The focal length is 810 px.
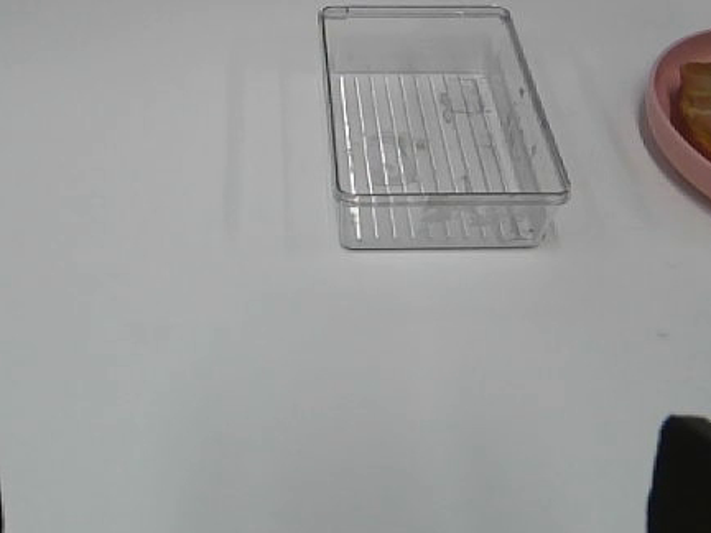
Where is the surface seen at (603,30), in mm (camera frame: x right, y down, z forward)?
(192, -183, 642)

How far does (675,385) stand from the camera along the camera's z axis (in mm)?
432

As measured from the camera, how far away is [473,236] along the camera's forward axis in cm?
48.3

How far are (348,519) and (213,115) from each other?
0.296 meters

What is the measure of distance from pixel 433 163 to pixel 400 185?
0.031m

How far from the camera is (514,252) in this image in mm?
486

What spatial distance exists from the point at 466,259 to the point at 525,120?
105 millimetres

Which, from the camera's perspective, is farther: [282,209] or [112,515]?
[282,209]

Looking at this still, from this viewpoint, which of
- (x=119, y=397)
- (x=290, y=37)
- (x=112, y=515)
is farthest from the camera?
(x=290, y=37)

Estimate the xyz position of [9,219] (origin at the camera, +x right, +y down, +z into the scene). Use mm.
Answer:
(-205, -28, 476)

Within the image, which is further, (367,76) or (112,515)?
(367,76)

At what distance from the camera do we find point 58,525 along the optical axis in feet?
1.180

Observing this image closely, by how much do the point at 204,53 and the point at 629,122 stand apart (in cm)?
30.5

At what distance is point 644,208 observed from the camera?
0.518 m

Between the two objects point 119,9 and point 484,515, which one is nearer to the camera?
point 484,515

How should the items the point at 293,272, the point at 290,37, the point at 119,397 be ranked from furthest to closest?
the point at 290,37
the point at 293,272
the point at 119,397

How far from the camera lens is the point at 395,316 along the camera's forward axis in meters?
0.449

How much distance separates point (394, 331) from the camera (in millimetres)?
443

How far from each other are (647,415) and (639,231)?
0.132m

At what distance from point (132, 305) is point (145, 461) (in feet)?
0.313

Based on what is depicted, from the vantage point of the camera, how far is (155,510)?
368 millimetres

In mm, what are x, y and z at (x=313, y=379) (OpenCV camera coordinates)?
(-22, 58, 419)

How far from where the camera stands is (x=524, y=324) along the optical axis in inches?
17.76
